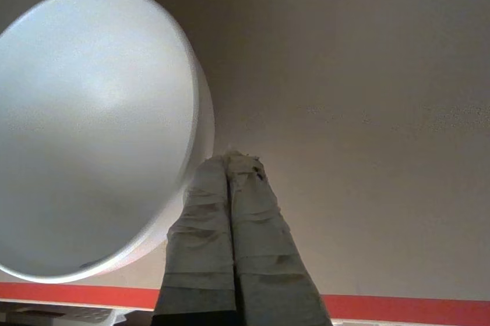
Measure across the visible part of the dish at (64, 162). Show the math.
Actual span ≈ 11.6 cm
Opposite edges: (5, 272), (153, 1)
Apparent span = sqrt((153 - 5)^2 + (272 - 1)^2) = 309 px
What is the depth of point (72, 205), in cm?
17.6
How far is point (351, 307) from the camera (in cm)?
14.8
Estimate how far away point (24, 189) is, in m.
0.173
